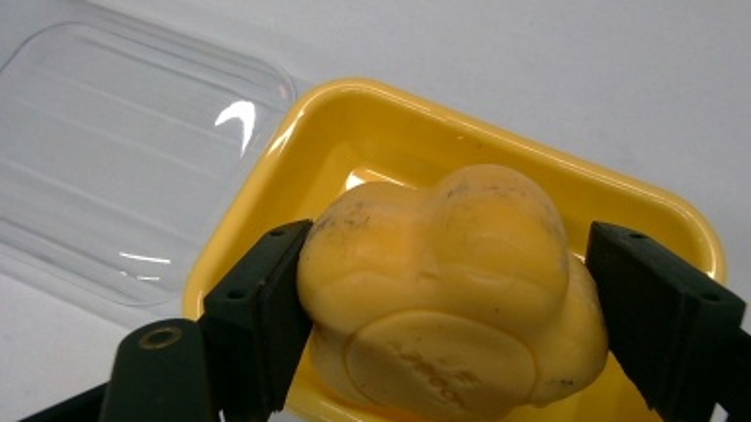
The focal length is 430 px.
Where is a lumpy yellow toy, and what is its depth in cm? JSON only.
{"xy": [446, 288], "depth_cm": 6.8}
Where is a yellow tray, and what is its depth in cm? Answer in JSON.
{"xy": [360, 131], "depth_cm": 13.9}
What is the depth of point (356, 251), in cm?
7.3
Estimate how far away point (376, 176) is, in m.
0.15
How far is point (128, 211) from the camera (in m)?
0.15
